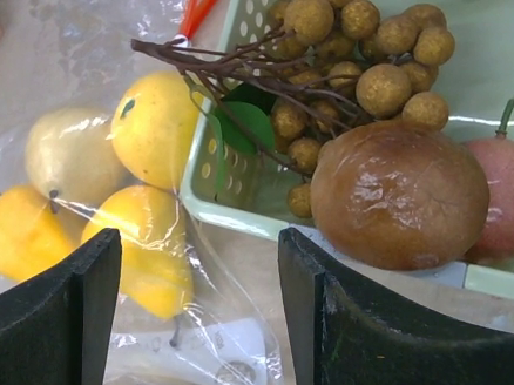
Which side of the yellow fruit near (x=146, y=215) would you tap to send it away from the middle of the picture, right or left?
Right
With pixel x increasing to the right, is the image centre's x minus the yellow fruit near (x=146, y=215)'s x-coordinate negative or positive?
Positive
